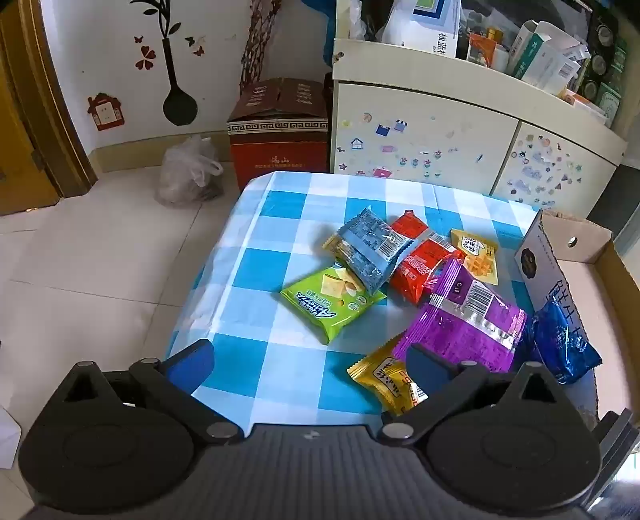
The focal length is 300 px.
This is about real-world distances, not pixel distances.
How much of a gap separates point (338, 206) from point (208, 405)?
0.928 ft

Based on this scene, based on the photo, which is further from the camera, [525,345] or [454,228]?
[454,228]

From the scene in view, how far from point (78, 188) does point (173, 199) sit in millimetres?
535

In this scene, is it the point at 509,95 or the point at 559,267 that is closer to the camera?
the point at 559,267

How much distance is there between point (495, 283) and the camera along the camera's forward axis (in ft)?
0.934

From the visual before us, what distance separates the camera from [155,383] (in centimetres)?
7.8

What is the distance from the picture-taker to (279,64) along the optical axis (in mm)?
663

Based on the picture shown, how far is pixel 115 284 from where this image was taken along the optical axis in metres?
0.647

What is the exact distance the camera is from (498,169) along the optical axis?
371 millimetres

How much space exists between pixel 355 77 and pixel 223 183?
647 mm

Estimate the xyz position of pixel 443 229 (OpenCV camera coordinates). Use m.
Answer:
(0.171, -0.059, 0.355)

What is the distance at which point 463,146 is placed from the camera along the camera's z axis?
35.5 cm

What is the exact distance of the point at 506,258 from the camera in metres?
0.328

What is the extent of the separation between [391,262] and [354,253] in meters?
0.040

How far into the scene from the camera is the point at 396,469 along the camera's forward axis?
4.7 centimetres

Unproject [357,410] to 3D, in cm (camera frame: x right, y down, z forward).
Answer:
(3.9, 11.3, 23.0)

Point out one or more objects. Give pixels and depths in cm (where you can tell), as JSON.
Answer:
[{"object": "grey-blue packet", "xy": [367, 247], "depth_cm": 29.1}, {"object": "plastic bag", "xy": [187, 171], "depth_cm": 69.5}, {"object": "dark blue foil bag", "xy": [559, 340], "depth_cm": 17.7}, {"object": "worktop", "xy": [279, 224], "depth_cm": 36.3}, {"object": "cream cabinet", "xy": [420, 132], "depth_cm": 35.2}, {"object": "open cardboard box", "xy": [591, 244]}]
